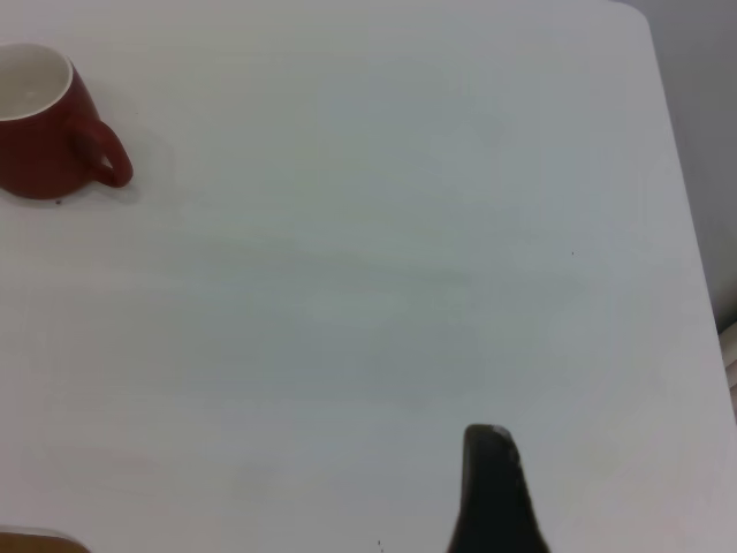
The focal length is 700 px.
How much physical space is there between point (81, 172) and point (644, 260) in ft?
1.46

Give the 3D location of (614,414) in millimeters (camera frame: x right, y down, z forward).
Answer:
(177, 92, 495)

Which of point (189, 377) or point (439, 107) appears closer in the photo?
point (189, 377)

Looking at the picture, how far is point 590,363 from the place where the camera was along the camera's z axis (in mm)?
514

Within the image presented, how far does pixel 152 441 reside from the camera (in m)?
0.46

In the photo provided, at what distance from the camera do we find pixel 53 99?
0.53 meters

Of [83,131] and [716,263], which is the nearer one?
[83,131]

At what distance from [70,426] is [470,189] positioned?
0.35 meters

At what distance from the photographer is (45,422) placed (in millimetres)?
464

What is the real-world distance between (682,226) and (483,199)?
165 mm

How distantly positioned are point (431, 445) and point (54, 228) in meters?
0.33

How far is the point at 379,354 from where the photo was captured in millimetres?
505

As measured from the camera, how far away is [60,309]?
50.6 centimetres

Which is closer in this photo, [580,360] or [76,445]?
[76,445]

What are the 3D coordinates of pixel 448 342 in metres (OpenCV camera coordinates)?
(0.063, 0.044, 0.514)

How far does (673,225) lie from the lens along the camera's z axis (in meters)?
0.58

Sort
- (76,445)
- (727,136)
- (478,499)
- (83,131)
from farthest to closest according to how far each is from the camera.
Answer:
(727,136)
(83,131)
(76,445)
(478,499)

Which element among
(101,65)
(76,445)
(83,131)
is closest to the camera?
(76,445)

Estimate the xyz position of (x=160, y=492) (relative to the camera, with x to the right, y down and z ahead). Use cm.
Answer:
(-12.7, 13.3, 44.7)

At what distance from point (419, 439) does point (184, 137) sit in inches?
12.61

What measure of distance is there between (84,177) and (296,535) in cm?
31.2

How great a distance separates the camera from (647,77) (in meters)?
0.67

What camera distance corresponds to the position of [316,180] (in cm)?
58.2
